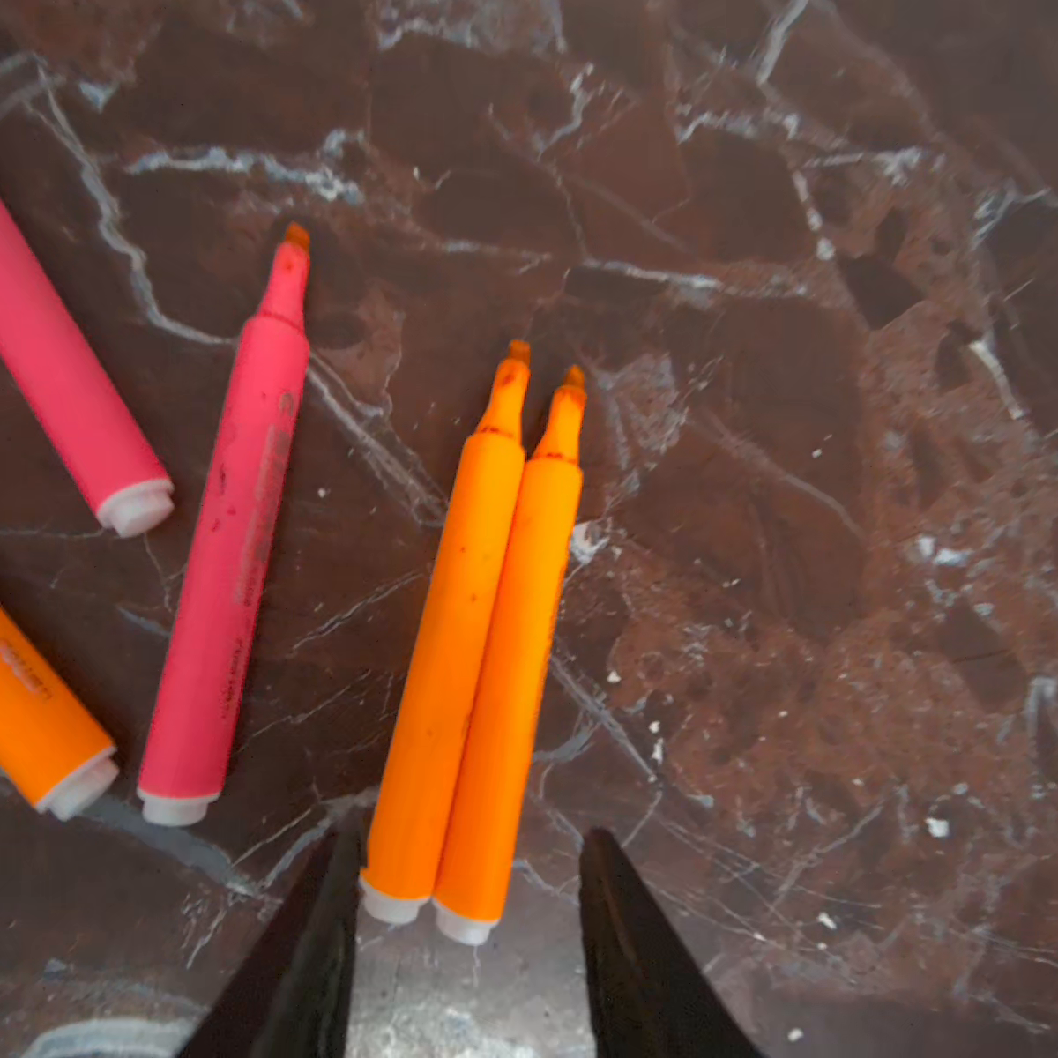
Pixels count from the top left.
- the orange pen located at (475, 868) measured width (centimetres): 1.4
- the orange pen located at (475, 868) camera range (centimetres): 12.2
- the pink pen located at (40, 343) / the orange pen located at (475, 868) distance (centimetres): 13.4
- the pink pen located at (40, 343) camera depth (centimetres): 12.1
